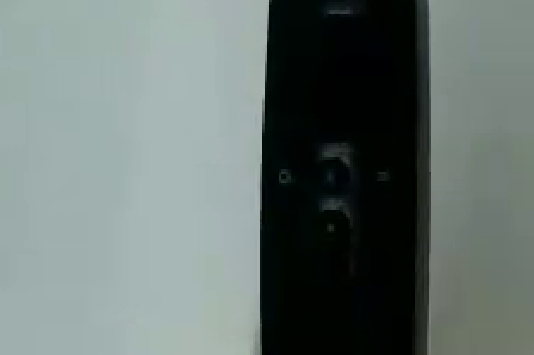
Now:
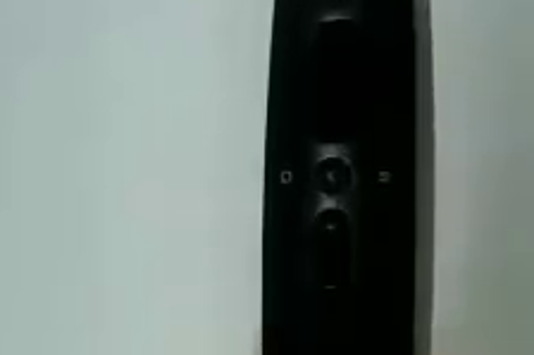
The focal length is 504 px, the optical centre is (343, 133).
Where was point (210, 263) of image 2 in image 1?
out of view
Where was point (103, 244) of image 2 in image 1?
out of view
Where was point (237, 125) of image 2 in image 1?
out of view
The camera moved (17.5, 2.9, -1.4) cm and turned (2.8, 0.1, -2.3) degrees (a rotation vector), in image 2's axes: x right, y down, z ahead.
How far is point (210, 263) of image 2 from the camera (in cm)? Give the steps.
In image 1: out of view, so can't triangulate
Estimated depth ≈ 13.7 cm
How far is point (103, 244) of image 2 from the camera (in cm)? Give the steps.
In image 1: out of view, so can't triangulate
Estimated depth ≈ 14.0 cm
